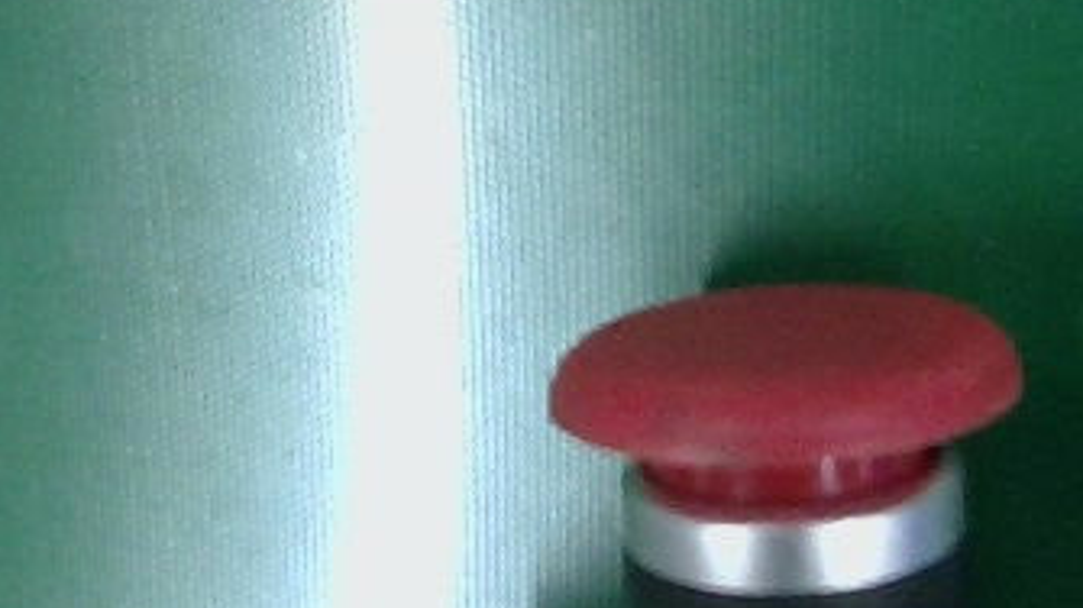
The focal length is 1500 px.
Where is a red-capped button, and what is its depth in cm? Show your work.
Position in the image: (793, 399)
Edge pixels: (551, 399), (1016, 399)
Size in pixels = 1016 − 551 = 465 px
Physical size ≈ 3.9 cm
Distance = focal length × physical size / size in pixels = 1500 × 3.9 / 465 = 12.6 cm
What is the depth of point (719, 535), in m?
0.122
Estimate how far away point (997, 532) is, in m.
0.145
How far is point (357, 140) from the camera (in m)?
0.153
